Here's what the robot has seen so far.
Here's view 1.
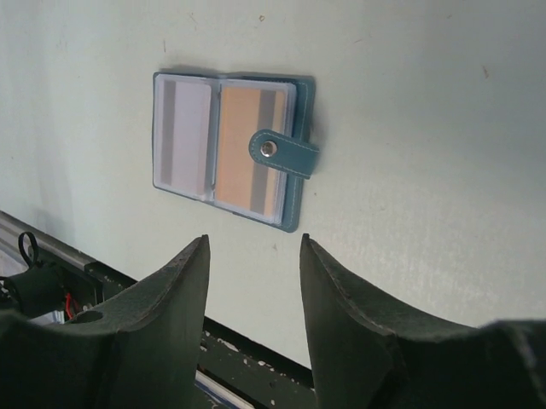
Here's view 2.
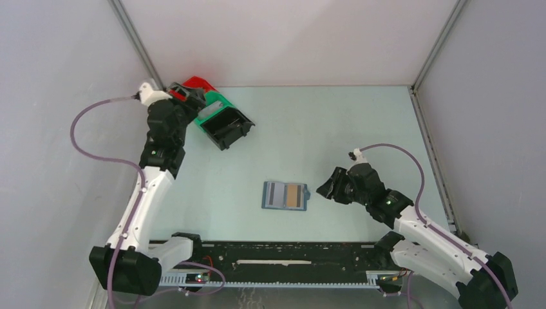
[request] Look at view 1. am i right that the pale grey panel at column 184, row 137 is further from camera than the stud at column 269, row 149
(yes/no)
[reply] yes
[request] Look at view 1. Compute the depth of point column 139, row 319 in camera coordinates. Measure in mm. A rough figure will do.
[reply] 69 mm
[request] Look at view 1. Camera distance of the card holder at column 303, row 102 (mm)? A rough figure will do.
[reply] 237 mm
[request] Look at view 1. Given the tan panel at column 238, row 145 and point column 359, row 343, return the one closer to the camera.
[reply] point column 359, row 343
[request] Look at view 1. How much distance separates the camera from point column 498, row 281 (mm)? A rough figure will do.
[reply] 194 mm
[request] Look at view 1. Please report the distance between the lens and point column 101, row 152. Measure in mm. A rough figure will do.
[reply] 395 mm
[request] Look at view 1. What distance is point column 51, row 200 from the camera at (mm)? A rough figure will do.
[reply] 491 mm
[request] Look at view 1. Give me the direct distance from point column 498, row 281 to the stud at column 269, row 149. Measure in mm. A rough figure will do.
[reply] 143 mm
